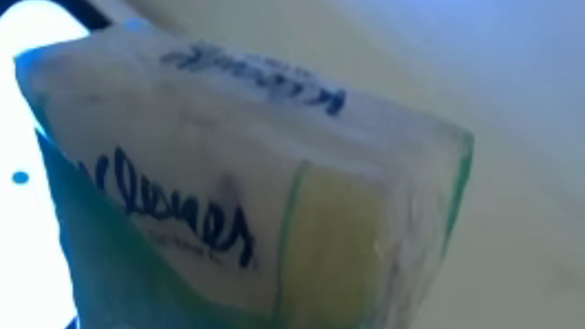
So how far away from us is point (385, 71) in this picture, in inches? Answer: Roughly 9.0 inches.
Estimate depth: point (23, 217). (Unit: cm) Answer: It's about 18.8 centimeters away.
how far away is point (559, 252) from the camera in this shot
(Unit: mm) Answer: 261 millimeters from the camera.
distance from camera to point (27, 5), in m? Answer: Approximately 0.191 meters.
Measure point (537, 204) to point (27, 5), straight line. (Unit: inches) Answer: Around 6.8 inches.
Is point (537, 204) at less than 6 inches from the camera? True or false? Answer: False.
